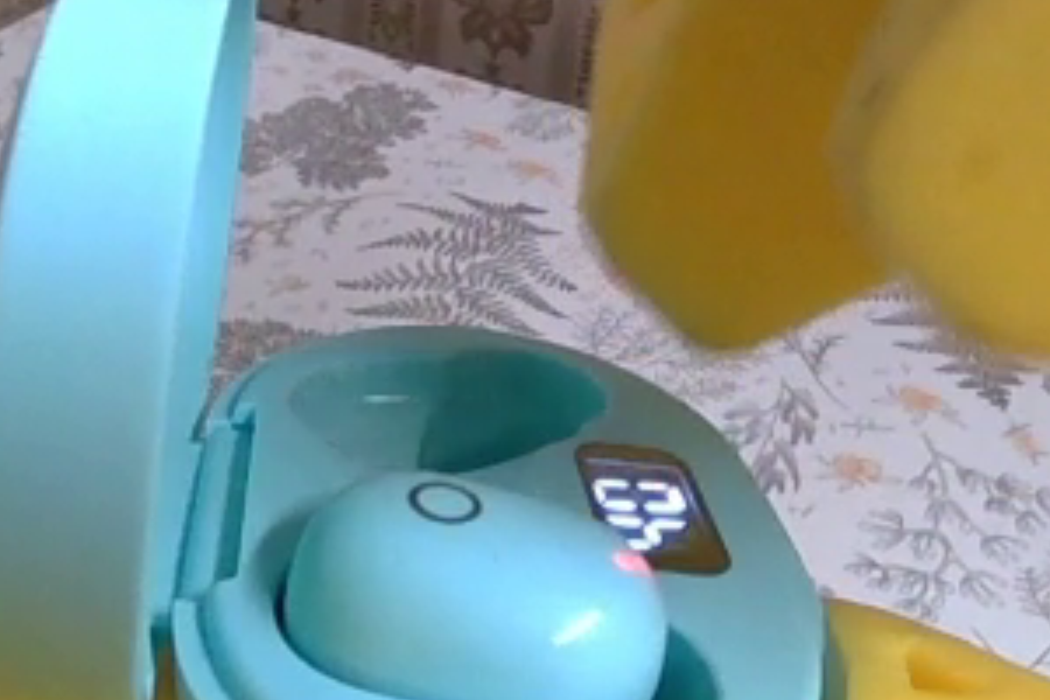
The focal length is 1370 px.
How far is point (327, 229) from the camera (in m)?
0.63
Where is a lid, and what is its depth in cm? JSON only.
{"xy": [89, 358], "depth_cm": 5.8}
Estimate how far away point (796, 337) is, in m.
0.59
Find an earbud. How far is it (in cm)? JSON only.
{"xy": [439, 589], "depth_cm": 7.0}
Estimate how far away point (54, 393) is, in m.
0.06
